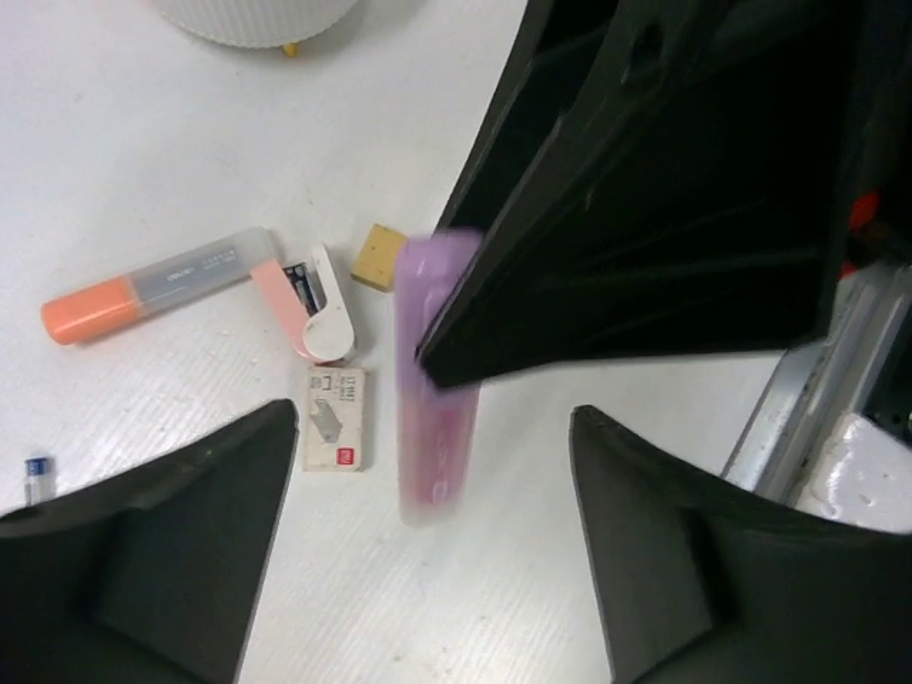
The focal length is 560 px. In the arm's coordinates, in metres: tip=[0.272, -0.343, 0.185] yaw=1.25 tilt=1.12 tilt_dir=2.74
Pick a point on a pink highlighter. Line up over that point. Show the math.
Pink highlighter: at (435, 416)
Going straight down, the gripper lands at: (429, 414)
Error right in the image ≈ 0.002 m
Error up in the image ≈ 0.000 m
Image right, in the arm's axes = (cos(yaw), sin(yaw)) = (cos(1.25), sin(1.25)) = (0.315, 0.949)
Image up, in the arm's axes = (-sin(yaw), cos(yaw)) = (-0.949, 0.315)
Move = error right * image right + error up * image up = 0.002 * (0.315, 0.949) + 0.000 * (-0.949, 0.315) = (0.001, 0.002) m
New position = tip + move = (0.272, -0.343) + (0.001, 0.002) = (0.273, -0.341) m
Length of the move = sqrt(0.001^2 + 0.002^2) = 0.002 m
Lined up already (within 0.02 m)? 0.002 < 0.02, so yes
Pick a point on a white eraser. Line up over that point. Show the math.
White eraser: at (337, 388)
Going straight down, the gripper lands at: (429, 414)
Error right in the image ≈ -0.031 m
Error up in the image ≈ 0.030 m
Image right, in the arm's axes = (cos(yaw), sin(yaw)) = (cos(1.25), sin(1.25)) = (0.315, 0.949)
Image up, in the arm's axes = (-sin(yaw), cos(yaw)) = (-0.949, 0.315)
Move = error right * image right + error up * image up = -0.031 * (0.315, 0.949) + 0.030 * (-0.949, 0.315) = (-0.038, -0.020) m
New position = tip + move = (0.272, -0.343) + (-0.038, -0.020) = (0.234, -0.363) m
Length of the move = sqrt((-0.038)^2 + (-0.020)^2) = 0.043 m
Lined up already (within 0.02 m)? 0.043 >= 0.02, so no
